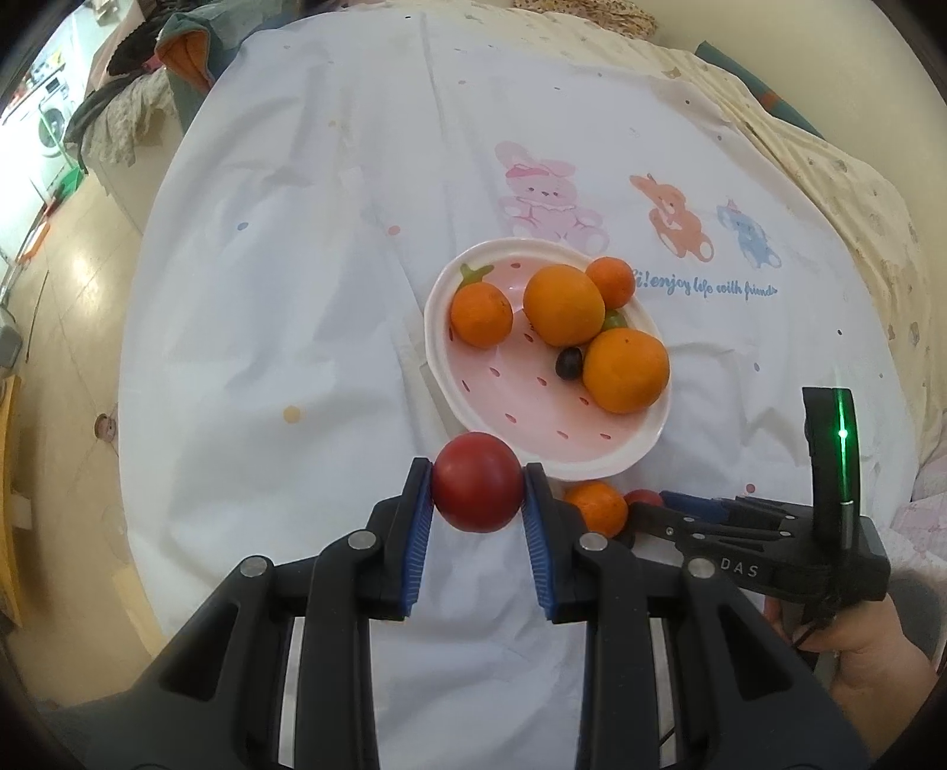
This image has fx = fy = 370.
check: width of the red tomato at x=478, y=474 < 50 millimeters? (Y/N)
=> Y
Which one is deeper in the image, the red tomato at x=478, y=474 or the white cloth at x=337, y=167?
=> the white cloth
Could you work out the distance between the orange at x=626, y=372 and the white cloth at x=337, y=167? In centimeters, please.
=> 30.6 centimeters
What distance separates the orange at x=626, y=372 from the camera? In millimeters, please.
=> 229 millimeters
